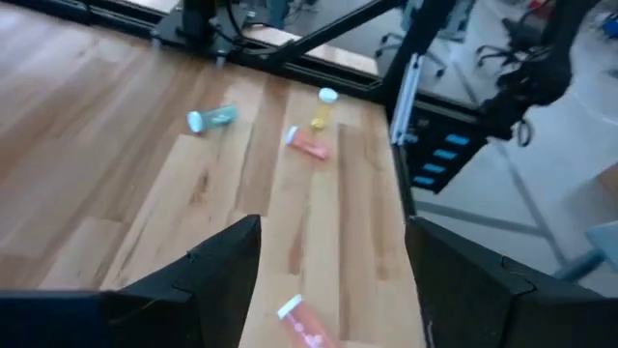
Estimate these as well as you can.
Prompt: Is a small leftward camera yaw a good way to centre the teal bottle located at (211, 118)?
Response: yes

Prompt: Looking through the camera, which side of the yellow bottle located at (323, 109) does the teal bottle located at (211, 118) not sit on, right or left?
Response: right

